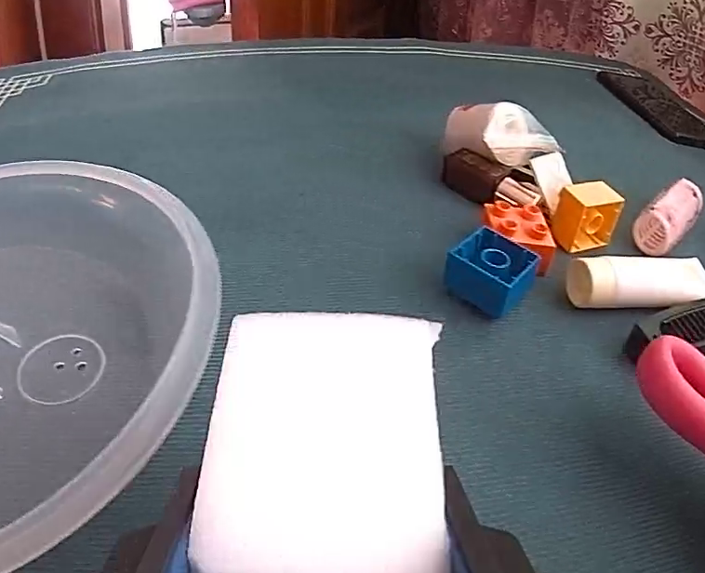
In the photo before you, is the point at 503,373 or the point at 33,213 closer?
the point at 503,373

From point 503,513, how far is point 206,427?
10.5 cm

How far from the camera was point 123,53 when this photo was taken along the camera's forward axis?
51.6cm

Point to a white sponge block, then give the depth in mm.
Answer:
(327, 418), 105 mm

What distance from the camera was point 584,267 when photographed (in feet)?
0.80

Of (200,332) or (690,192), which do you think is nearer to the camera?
(200,332)

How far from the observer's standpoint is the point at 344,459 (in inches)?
3.94

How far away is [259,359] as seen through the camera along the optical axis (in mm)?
112

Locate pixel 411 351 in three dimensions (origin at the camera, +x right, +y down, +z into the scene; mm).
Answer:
(12, 13, 118)

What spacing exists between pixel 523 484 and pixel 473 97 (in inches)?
14.11

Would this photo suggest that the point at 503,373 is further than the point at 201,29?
No

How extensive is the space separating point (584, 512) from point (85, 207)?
0.25m

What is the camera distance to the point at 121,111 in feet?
1.31

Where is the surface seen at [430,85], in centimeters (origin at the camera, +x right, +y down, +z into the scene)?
(6.8, -17.4, 47.0)

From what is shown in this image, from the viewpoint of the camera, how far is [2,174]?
0.25 metres

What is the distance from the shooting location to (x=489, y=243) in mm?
258

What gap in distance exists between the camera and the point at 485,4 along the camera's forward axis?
2.332ft

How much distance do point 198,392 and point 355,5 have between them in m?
0.83
